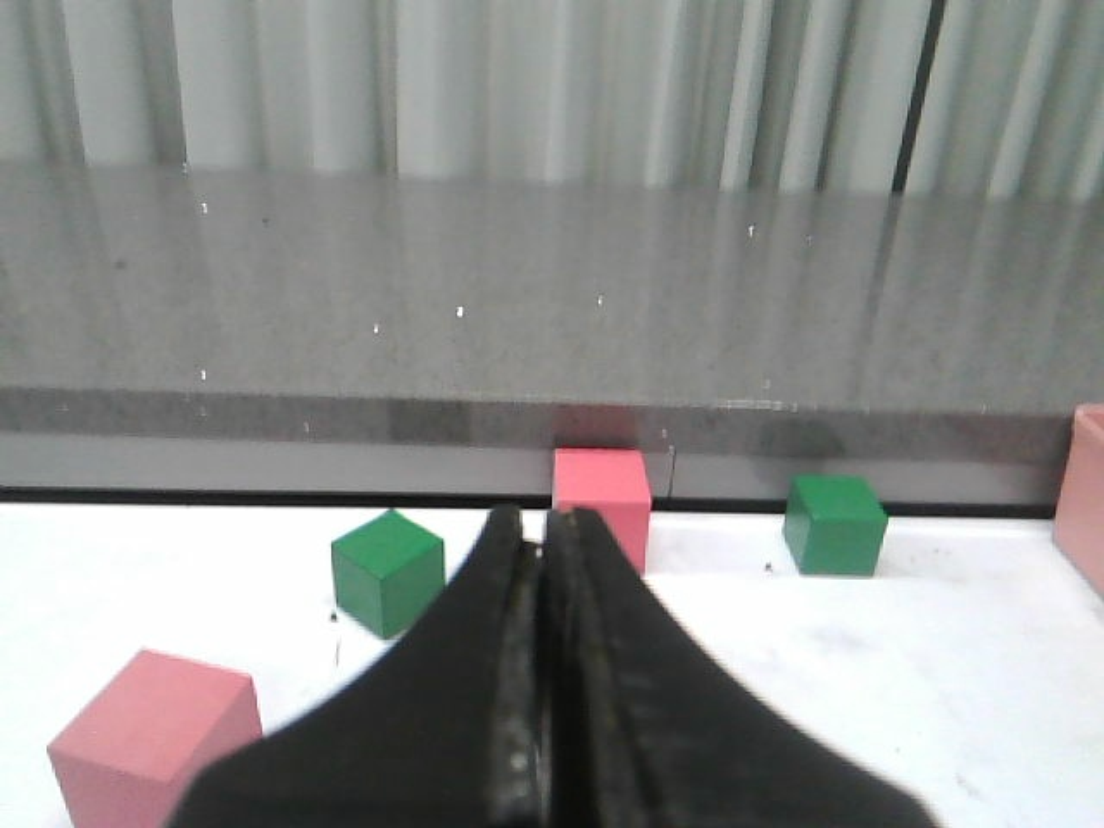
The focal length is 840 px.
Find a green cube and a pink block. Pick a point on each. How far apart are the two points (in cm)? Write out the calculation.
Green cube: at (388, 561), depth ≈ 47.9 cm
Pink block: at (169, 715), depth ≈ 36.6 cm
Difference across the image ≈ 8.3 cm
Depth difference = 47.9 − 36.6 = 11.3 cm
Straight-line distance = √(difference across the image² + depth difference²) = √(8.3² + 11.3²) = 14.0 cm
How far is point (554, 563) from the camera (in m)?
0.113
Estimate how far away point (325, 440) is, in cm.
58.0
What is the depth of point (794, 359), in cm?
63.8
